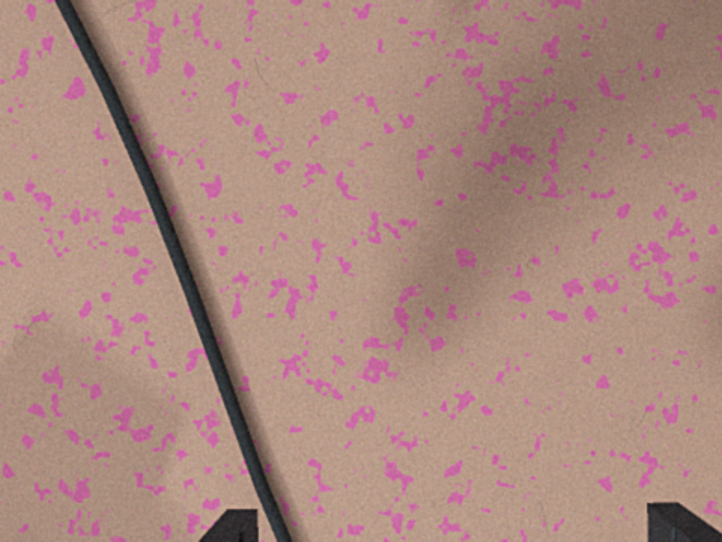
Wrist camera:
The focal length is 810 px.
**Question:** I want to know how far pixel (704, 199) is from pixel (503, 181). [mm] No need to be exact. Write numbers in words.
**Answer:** fifty-six millimetres

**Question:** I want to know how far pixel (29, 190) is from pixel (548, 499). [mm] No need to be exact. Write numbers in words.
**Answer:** one hundred seventy millimetres

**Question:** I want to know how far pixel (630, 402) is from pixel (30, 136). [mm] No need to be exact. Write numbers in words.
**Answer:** one hundred eighty-five millimetres

